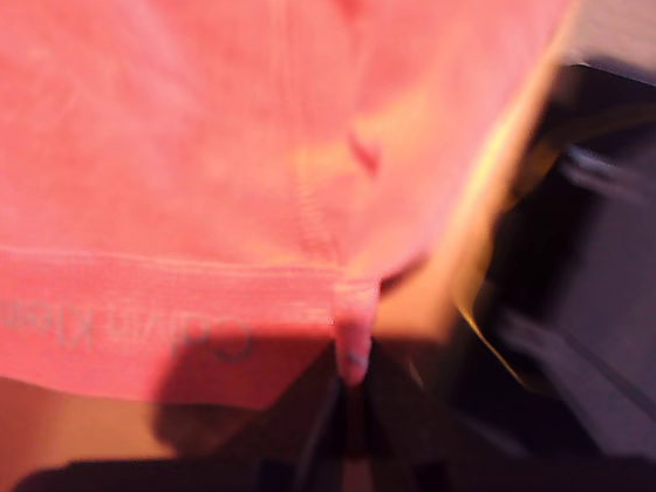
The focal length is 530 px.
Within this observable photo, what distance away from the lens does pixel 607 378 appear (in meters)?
0.14

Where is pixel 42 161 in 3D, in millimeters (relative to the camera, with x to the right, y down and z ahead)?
(-74, -22, 140)

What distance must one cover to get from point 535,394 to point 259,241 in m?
0.08

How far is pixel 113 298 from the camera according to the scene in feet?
0.46

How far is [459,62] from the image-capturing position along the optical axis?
129 mm

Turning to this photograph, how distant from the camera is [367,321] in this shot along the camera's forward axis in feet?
0.44

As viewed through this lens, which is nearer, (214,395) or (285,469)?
(285,469)

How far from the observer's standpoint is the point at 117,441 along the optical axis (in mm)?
145

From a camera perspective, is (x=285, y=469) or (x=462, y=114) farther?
(x=462, y=114)

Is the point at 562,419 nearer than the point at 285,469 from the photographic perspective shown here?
No

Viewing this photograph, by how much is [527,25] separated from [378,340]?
0.09m

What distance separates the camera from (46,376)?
0.471 feet

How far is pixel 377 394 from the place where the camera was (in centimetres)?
10.0

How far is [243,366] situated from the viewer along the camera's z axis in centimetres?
13.8

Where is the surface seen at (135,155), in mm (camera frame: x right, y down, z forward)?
(-49, -23, 138)

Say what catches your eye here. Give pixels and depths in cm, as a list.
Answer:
- pale lettering (129, 328): 13.9 cm

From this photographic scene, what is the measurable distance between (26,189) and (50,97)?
0.081 feet

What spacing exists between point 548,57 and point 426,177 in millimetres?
43
